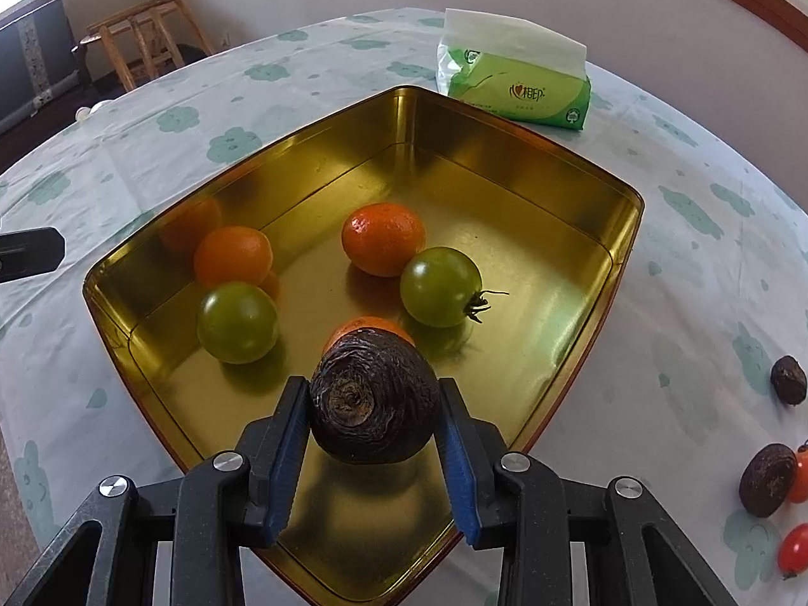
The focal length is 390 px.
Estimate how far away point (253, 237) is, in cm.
18.2
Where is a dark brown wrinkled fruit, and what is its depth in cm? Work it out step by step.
Location: (373, 384)
Edges: (311, 394), (439, 397)
Size in the image = √((439 - 311)² + (397 - 394)²) = 128 px
True size ≈ 3.6 cm
Distance from the camera = focal length · true size / size in the image = 390 · 3.6 / 128 = 11.0 cm
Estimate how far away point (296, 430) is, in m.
0.09
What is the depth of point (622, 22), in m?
0.50
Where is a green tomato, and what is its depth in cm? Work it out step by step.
Location: (239, 321)
Edges: (237, 281), (237, 363)
Size in the image = 363 - 281 = 82 px
True size ≈ 3.4 cm
Distance from the camera = focal length · true size / size in the image = 390 · 3.4 / 82 = 16.2 cm
